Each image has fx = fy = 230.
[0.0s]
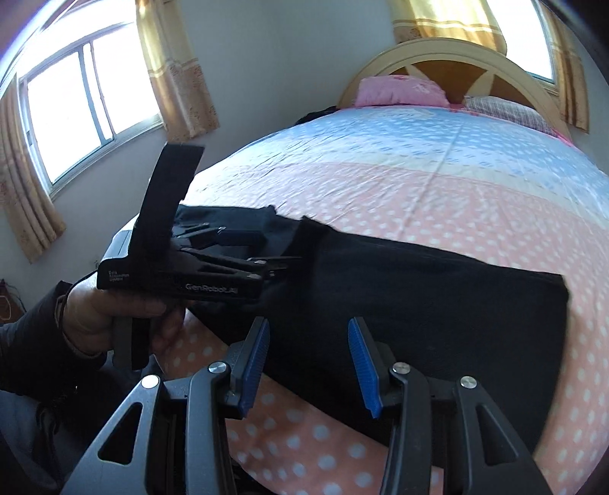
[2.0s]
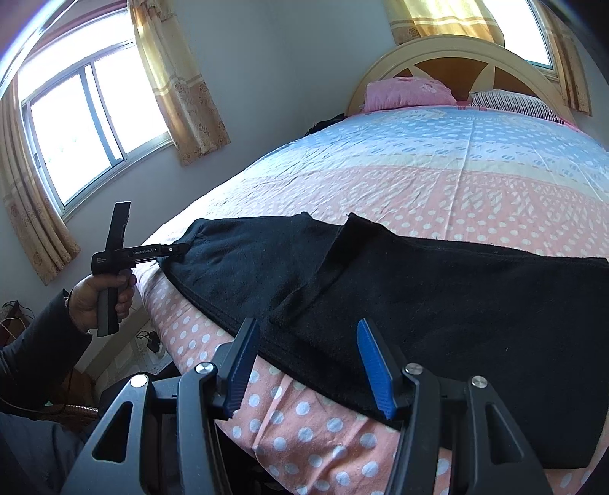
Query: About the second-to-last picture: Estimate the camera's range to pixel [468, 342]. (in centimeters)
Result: 11.8 centimetres
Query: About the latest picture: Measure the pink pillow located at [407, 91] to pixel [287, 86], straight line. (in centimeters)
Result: 125.1 centimetres
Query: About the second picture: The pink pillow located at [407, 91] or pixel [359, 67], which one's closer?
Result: the pink pillow located at [407, 91]
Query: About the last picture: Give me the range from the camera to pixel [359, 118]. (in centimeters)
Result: 113.7 centimetres
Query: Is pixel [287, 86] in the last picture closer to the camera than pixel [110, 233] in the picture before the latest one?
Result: no
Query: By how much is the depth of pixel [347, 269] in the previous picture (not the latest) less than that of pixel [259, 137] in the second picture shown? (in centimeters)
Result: 147.5 centimetres
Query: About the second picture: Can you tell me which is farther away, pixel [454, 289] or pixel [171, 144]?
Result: pixel [171, 144]
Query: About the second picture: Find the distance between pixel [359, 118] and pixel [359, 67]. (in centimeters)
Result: 82.3 centimetres
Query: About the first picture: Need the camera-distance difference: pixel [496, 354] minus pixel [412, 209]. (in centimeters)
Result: -16.2 centimetres
